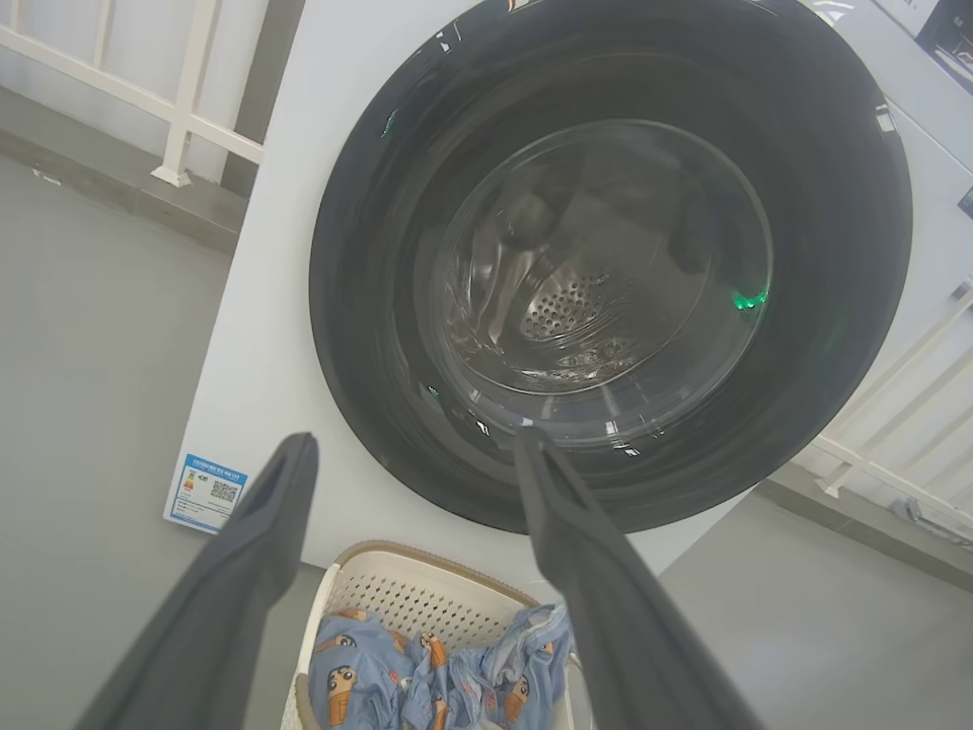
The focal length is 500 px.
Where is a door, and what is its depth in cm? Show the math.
Position in the image: (837, 305)
Endpoints: (310, 266), (907, 266)
Apparent span = 907 − 310 = 597 px
Physical span ≈ 45.3 cm
Distance from the camera = focal length × physical span ÷ apparent span = 500 × 45.3 ÷ 597 = 37.9 cm
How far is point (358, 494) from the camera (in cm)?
54.6
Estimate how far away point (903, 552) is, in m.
1.435
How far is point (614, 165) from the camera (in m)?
0.389
